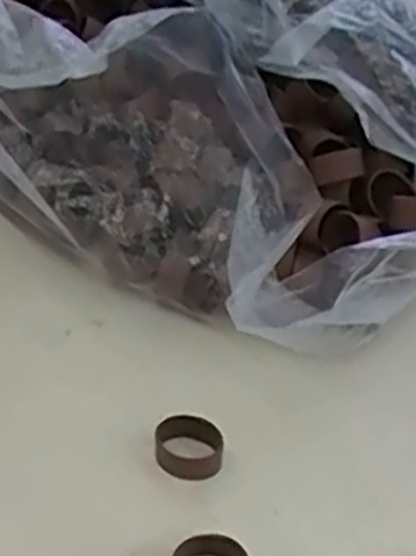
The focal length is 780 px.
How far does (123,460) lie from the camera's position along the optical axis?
0.410 m

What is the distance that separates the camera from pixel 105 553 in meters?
0.368

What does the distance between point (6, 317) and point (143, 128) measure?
0.144m

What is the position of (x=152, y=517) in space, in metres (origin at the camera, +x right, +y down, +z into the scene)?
(-0.027, 0.119, 0.383)

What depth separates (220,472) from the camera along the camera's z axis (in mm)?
400

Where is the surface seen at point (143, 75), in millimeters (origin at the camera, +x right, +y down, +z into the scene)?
(-43, -137, 539)

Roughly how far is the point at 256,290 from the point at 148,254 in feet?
0.336

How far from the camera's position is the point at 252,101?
0.424m

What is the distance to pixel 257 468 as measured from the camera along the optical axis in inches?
15.85

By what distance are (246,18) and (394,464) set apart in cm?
30.4

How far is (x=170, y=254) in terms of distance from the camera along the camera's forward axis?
46.0cm

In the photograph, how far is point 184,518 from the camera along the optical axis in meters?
0.381

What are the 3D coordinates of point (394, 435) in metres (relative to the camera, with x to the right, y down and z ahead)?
(0.102, 0.086, 0.421)

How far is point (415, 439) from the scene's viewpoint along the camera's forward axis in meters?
0.420

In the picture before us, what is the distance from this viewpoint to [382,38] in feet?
1.450

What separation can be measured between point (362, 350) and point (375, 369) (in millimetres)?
15

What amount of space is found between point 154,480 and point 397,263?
16.5cm
